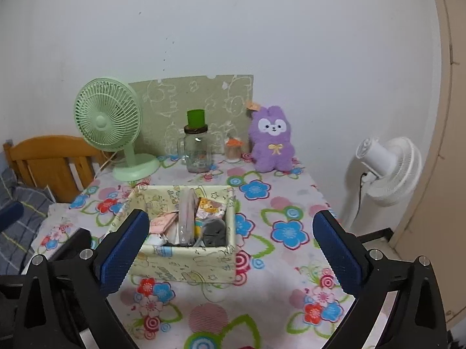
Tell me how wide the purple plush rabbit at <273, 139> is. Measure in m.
0.133 meters
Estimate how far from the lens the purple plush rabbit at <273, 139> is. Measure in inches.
23.1 inches
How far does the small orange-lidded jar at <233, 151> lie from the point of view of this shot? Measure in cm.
64.4 centimeters
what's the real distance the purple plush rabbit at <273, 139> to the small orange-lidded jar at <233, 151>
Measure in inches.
5.3 inches
